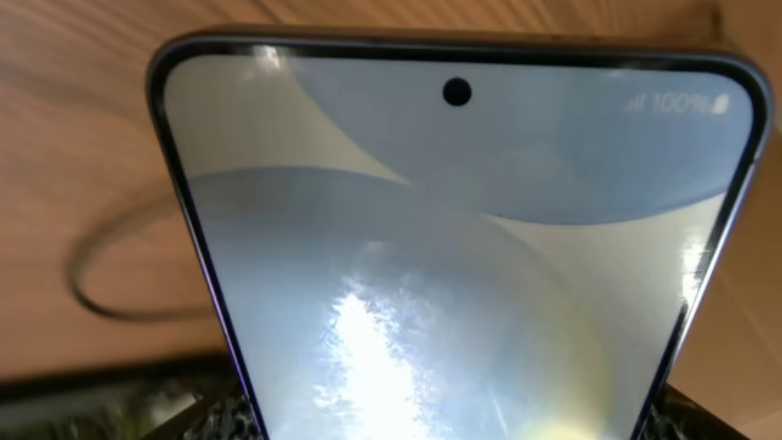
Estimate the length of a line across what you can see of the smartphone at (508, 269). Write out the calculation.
Actual size ≈ 7.7 cm
Endpoints: (200, 258), (710, 277)
Size in the image = √((710 - 200)² + (277 - 258)²) = 510 px
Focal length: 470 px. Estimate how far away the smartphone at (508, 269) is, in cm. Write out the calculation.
Distance = focal length × actual size / size in the image = 470 × 7.7 / 510 = 7.1 cm
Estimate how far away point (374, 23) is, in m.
0.210
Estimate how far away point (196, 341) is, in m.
0.458
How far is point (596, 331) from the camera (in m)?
0.074
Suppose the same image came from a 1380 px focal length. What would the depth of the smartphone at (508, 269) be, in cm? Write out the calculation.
Distance = focal length × actual size / size in the image = 1380 × 7.7 / 510 = 20.8 cm
